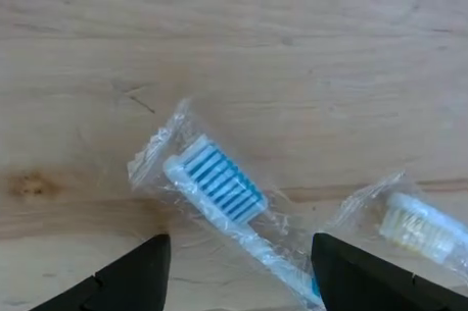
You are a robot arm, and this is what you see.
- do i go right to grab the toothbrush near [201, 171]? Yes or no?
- No
